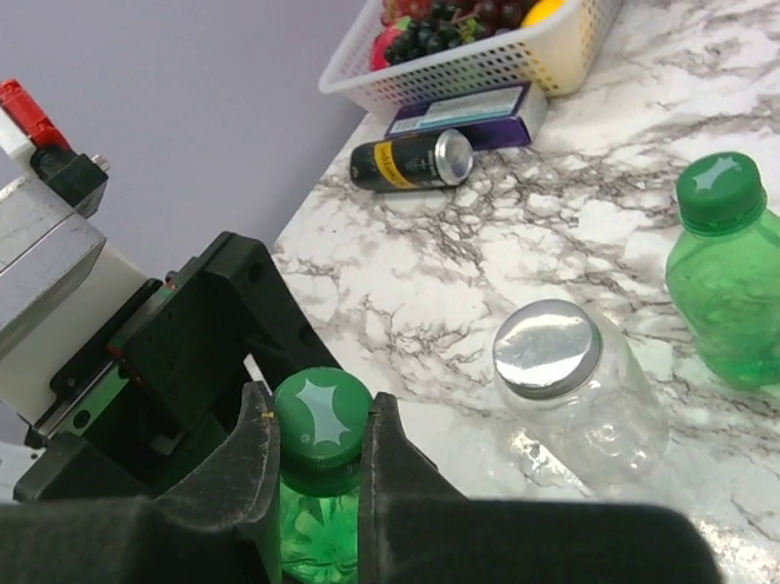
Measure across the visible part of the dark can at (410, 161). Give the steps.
Actual span ≈ 5.3 cm
Opposite edges: (408, 138), (414, 188)
Apparent span = √((414 - 408)² + (188 - 138)²) = 50 px
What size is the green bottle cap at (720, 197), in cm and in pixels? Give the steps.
Actual span ≈ 3.4 cm
Opposite edges: (712, 154), (728, 233)
Apparent span = √((728 - 712)² + (233 - 154)²) = 81 px
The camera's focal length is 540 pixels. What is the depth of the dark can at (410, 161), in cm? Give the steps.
Distance from the camera = focal length · actual span / apparent span = 540 · 5.3 / 50 = 57.2 cm
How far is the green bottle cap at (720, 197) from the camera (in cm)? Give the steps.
Distance from the camera = focal length · actual span / apparent span = 540 · 3.4 / 81 = 22.7 cm
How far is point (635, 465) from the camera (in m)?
0.320
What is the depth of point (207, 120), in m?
0.706
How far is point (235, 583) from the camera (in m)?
0.065
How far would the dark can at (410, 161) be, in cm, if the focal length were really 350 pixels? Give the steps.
Distance from the camera = focal length · actual span / apparent span = 350 · 5.3 / 50 = 37.1 cm
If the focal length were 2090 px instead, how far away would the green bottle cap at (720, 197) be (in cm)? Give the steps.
Distance from the camera = focal length · actual span / apparent span = 2090 · 3.4 / 81 = 87.7 cm
